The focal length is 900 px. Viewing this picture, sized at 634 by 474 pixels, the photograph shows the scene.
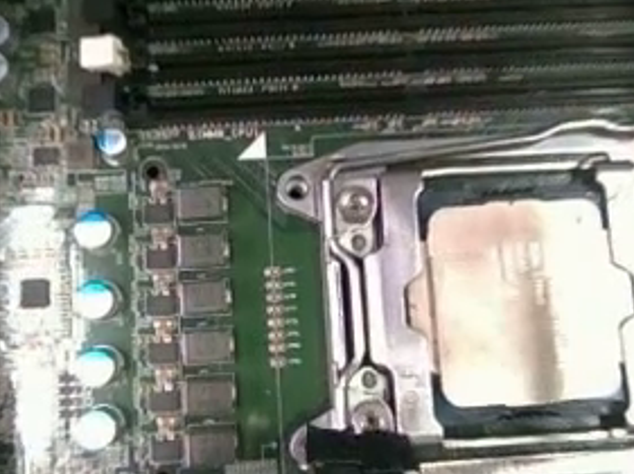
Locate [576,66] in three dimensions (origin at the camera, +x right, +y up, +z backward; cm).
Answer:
(6.2, 4.1, -21.1)

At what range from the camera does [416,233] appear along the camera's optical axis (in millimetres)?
201

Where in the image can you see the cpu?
[524,301]

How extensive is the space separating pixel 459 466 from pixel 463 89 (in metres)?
0.09

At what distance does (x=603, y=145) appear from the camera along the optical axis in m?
0.21

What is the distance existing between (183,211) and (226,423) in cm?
4.7

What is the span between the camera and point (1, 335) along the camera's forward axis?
0.20 meters

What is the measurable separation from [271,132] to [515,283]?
6.5cm

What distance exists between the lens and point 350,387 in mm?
200

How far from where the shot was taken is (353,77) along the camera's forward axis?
0.684ft

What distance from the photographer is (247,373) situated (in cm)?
20.2

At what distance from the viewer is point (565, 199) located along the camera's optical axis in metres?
0.20

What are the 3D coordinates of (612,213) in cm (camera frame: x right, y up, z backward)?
(6.7, 0.6, -20.3)

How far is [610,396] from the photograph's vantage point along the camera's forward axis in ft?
0.66

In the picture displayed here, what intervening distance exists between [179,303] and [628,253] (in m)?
0.10
